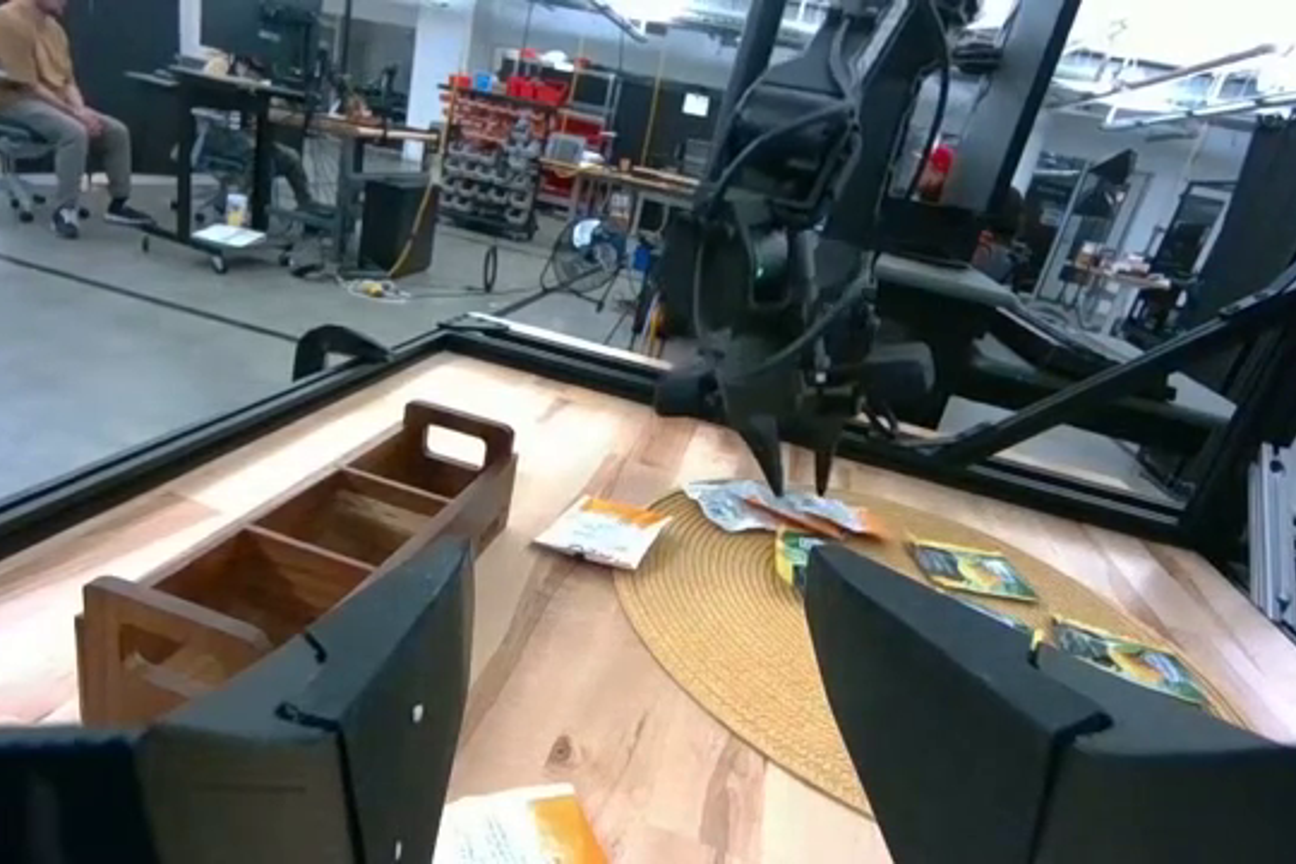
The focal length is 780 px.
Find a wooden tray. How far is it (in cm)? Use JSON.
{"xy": [289, 567], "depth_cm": 36.6}
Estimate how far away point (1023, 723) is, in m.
0.063
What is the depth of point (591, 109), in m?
4.407
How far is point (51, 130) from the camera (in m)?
3.747
